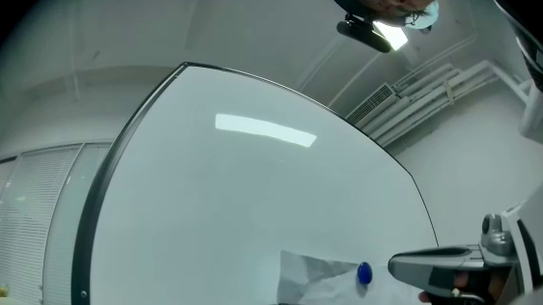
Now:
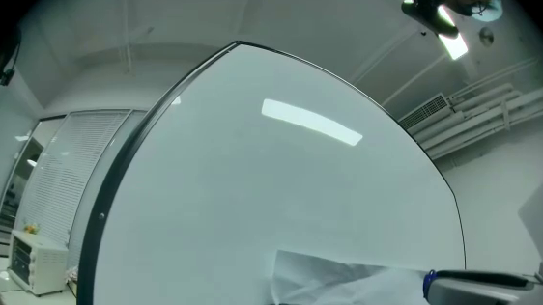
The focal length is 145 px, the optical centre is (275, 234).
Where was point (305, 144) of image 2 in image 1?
[262, 160]
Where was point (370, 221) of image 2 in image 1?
[336, 222]
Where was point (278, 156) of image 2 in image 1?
[237, 180]
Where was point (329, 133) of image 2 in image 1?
[284, 143]
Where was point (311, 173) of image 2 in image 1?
[272, 189]
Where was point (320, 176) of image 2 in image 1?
[281, 190]
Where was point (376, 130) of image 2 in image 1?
[329, 128]
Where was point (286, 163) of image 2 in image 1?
[246, 185]
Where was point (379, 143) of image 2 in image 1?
[333, 141]
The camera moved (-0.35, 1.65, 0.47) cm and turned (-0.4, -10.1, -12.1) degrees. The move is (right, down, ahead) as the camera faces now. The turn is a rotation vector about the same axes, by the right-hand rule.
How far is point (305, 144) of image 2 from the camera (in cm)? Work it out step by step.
Same point in image 1: (262, 160)
Lens distortion: too large to triangulate
Estimated depth ~ 13.3 cm
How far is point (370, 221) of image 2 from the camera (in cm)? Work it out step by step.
Same point in image 1: (336, 222)
Lens distortion: too large to triangulate
Estimated depth ~ 14.0 cm
